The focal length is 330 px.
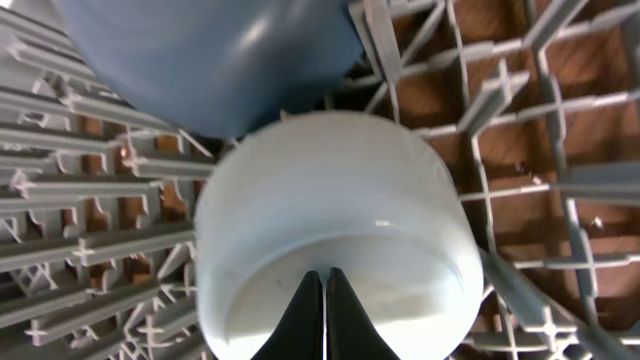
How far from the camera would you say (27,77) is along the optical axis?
0.918 ft

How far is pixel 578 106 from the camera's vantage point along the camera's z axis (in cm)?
17.3

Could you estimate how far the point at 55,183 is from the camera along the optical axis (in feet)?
0.623

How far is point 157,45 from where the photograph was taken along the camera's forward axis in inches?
5.78

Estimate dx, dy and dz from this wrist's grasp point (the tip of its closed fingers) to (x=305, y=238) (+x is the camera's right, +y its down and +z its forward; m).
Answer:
(-0.003, -0.017, 0.002)

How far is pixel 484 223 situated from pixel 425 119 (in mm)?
69

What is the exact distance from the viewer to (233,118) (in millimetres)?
166

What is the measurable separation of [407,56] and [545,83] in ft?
0.249

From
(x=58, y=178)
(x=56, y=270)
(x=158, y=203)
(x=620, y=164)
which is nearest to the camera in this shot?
(x=620, y=164)

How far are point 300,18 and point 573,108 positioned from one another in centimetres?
15.3

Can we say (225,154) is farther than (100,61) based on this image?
Yes

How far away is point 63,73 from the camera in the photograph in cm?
20.7

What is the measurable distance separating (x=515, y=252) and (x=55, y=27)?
0.370 m

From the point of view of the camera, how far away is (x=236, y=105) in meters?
0.157

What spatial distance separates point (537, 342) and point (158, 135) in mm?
286

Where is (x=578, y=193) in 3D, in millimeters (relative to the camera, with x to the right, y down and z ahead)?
(132, 7, 162)

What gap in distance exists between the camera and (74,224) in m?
0.273

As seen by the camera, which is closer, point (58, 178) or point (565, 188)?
point (565, 188)

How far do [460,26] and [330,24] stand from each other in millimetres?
101

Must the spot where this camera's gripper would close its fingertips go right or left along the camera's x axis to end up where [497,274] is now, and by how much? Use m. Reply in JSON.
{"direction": "right", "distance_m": 0.089}

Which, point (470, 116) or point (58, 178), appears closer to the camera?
point (470, 116)

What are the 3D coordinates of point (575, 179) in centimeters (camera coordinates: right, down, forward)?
(13.4, 0.0, 16.6)

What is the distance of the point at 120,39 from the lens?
0.496 feet

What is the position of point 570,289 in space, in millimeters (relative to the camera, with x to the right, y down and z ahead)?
(137, 60, 174)

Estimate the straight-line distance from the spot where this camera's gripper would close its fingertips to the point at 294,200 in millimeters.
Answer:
30

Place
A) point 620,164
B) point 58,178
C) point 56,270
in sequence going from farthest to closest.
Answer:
1. point 56,270
2. point 58,178
3. point 620,164

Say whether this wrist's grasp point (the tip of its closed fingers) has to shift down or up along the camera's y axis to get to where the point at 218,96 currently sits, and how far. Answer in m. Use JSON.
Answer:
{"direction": "up", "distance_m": 0.074}
